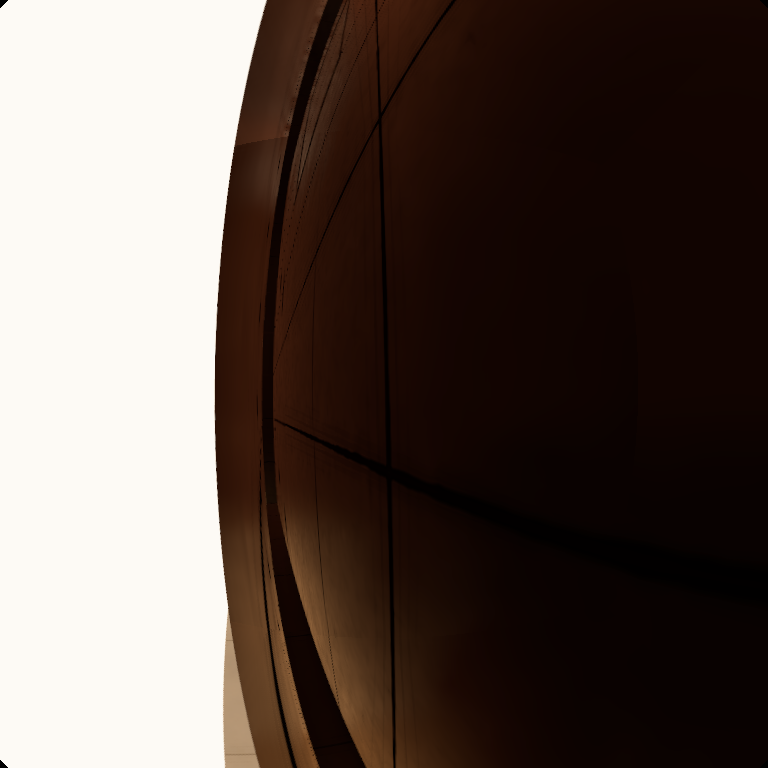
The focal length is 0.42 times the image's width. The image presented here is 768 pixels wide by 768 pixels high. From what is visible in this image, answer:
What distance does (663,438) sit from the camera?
0.052 metres

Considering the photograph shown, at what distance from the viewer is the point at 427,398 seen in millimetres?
156

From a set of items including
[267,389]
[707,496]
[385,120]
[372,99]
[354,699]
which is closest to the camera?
[707,496]

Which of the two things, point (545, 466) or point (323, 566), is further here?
point (323, 566)

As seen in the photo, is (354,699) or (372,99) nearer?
(372,99)

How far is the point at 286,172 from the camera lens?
227.1 cm

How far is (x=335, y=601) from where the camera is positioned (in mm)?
371

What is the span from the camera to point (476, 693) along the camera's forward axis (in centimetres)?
9.7

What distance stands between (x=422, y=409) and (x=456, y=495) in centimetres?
4.8

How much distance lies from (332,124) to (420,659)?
74.2cm

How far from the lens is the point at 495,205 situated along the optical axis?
10.5 cm

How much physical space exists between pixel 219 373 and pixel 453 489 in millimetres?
129

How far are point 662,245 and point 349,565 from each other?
1.123 ft

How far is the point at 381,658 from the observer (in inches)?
8.25

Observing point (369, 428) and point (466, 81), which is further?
point (369, 428)

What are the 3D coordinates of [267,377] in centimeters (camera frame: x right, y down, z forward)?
(-80.4, -4.5, 213.7)

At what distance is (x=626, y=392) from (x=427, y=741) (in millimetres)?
260

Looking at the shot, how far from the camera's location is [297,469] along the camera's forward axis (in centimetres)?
70.8

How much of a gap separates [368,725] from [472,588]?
38.5 cm

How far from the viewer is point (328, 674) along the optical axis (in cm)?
50.5

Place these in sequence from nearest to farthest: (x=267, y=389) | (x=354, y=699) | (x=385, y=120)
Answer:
(x=385, y=120) < (x=354, y=699) < (x=267, y=389)

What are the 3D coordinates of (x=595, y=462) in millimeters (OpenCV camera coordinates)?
(55, 20, 70)

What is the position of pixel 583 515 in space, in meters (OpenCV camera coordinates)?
(0.054, 0.036, 0.071)
